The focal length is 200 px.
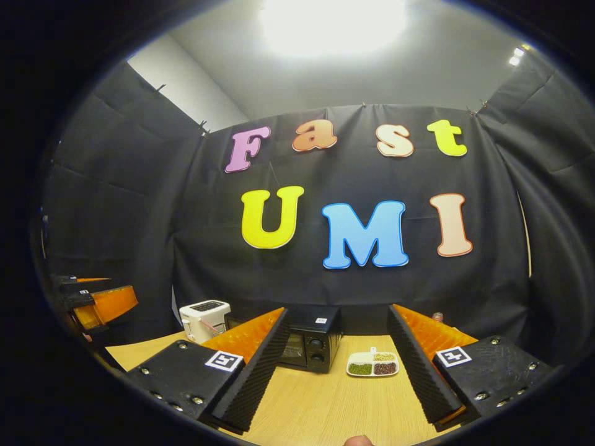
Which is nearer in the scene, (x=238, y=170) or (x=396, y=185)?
(x=396, y=185)

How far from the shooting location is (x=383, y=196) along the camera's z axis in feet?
2.39

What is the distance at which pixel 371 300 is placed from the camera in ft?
2.16

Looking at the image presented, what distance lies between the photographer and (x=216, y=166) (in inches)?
42.19

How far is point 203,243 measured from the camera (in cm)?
96.6

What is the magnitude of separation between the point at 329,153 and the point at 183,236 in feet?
3.02

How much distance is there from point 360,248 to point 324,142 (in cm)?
58.9

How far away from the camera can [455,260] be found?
573mm

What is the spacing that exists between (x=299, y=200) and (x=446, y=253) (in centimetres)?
66.0

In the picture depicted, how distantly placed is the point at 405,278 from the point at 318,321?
15.05 inches

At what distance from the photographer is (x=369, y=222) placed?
0.72 metres

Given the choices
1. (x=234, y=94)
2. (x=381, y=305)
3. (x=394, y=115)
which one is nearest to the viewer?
(x=381, y=305)

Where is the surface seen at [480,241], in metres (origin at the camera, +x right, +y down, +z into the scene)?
(0.733, 0.084, 0.542)

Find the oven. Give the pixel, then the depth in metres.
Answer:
(312, 347), 0.420 metres

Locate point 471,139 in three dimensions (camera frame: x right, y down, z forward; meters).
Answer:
(0.865, -0.516, 0.635)

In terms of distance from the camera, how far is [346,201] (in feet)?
2.53

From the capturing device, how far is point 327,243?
0.76 metres

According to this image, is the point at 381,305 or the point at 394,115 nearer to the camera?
the point at 381,305

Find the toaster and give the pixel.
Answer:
[204, 320]
